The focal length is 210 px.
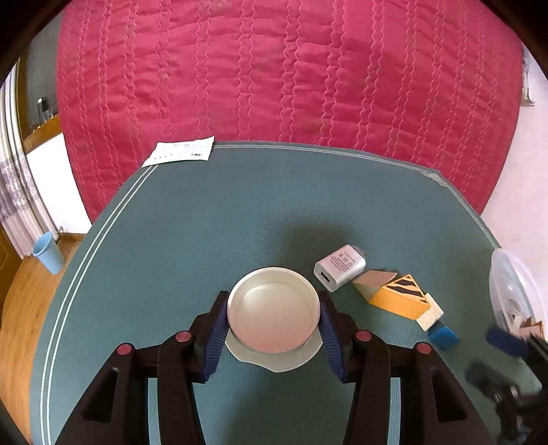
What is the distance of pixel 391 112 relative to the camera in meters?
0.414

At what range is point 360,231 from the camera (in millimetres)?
255

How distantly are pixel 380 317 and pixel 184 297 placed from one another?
18.5 centimetres

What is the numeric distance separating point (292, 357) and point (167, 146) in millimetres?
485

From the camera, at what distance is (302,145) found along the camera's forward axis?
447mm

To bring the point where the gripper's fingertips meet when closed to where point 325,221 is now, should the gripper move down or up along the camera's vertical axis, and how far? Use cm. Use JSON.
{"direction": "up", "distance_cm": 5.9}

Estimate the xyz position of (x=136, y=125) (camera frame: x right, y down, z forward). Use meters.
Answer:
(-0.363, -0.301, 0.401)

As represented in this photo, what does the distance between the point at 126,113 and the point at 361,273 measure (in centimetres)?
62.9

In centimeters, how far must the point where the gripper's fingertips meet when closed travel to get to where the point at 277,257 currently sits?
8.9

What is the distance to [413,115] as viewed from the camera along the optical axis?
40.9 centimetres

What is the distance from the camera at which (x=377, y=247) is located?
23.8cm

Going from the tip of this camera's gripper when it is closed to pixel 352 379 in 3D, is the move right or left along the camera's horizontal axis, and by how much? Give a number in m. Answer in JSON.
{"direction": "right", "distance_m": 0.029}

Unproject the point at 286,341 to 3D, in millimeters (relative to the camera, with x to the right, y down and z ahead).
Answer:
(5, 50, 96)

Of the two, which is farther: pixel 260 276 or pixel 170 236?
pixel 170 236

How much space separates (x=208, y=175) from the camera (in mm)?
330

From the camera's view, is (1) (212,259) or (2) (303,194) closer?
(1) (212,259)

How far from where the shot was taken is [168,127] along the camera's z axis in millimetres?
422

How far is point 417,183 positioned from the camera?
1.257 feet

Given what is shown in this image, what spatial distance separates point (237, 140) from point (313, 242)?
360 millimetres

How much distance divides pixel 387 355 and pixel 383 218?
0.838 ft

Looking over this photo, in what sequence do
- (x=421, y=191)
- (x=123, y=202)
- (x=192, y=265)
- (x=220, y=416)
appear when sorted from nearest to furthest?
(x=220, y=416) < (x=192, y=265) < (x=123, y=202) < (x=421, y=191)

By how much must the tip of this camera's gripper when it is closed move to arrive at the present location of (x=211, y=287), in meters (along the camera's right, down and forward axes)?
(-0.060, 0.009, 0.058)

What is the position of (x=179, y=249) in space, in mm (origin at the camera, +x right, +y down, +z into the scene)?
(-106, 9, 217)

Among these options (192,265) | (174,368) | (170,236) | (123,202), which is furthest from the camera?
(123,202)

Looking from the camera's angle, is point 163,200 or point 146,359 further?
point 163,200

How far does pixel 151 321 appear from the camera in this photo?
157 millimetres

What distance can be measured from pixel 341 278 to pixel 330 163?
0.931 feet
